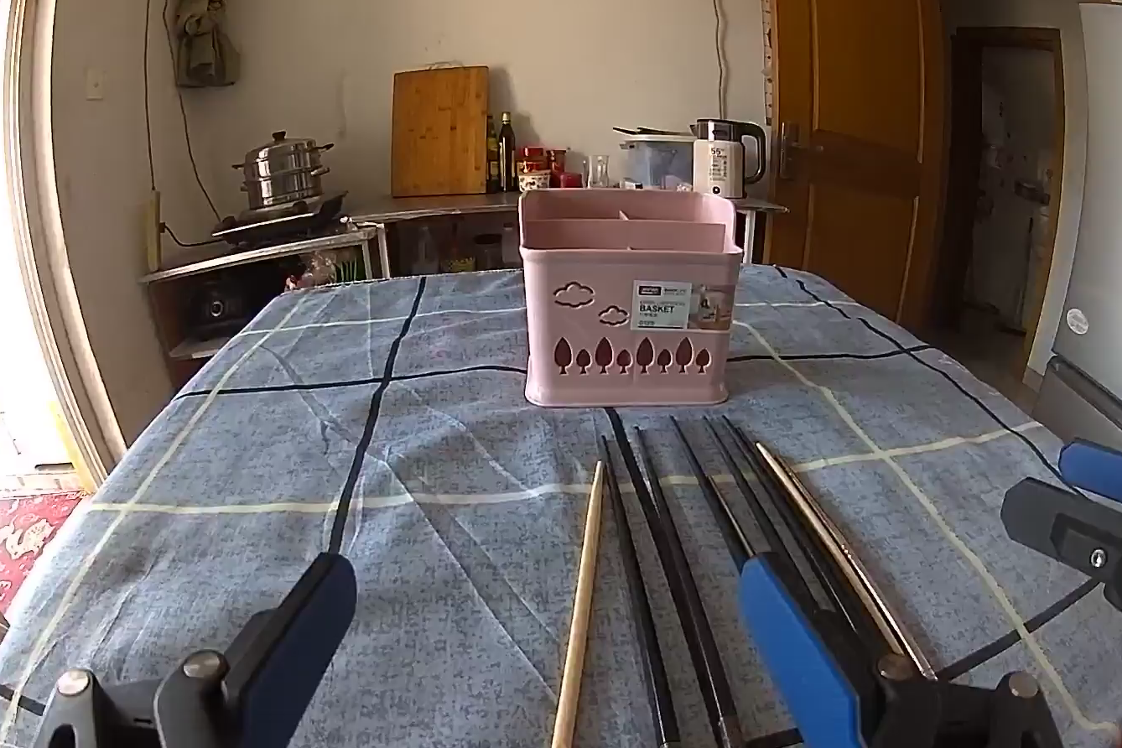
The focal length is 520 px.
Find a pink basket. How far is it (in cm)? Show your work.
Position in the image: (629, 274)
Edges: (527, 298), (733, 295)
Size in pixels = √((733 − 527)² + (298 − 295)²) = 206 px
True size ≈ 13.5 cm
Distance from the camera = focal length × true size / size in pixels = 520 × 13.5 / 206 = 34.1 cm
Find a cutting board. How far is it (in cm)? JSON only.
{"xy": [438, 153], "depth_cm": 144.6}
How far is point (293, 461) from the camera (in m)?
0.297
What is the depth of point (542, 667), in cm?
17.9
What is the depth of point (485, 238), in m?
1.555
